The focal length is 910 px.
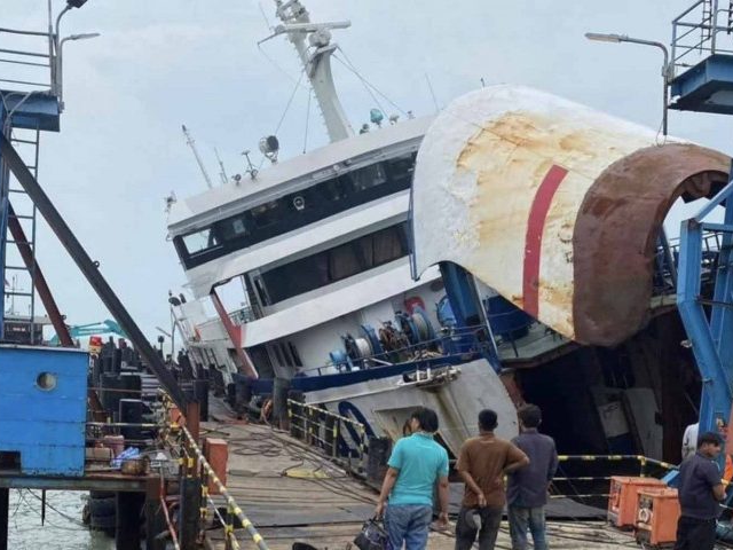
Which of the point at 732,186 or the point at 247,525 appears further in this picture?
the point at 732,186

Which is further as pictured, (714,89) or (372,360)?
(372,360)

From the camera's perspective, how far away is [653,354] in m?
14.3

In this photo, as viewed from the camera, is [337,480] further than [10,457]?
Yes

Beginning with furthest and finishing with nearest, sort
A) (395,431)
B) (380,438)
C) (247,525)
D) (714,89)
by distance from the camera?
(395,431), (380,438), (714,89), (247,525)

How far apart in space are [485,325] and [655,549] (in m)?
5.21

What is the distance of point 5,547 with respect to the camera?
34.9 ft

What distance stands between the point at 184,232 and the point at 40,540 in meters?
7.49

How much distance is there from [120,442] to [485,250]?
18.4 feet

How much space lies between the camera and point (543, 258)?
11.9 m

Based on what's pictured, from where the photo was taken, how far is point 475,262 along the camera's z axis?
13110 mm

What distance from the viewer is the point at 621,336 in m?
11.2

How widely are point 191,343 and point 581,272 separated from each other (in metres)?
22.2

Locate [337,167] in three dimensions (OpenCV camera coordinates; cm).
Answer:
(-66, -241, 2047)

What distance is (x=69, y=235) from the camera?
10093 mm

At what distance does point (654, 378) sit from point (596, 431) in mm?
1245

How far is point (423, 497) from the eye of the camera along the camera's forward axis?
20.5 ft

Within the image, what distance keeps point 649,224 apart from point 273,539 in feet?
19.8

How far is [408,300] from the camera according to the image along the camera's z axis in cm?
1902

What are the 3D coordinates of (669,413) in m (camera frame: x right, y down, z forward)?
(4.56, 2.08, 13.70)

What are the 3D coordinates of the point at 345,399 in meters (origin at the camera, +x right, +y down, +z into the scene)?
(-0.38, 2.24, 16.39)

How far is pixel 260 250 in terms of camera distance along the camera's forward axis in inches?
781

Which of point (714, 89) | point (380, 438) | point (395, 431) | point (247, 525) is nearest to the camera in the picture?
point (247, 525)
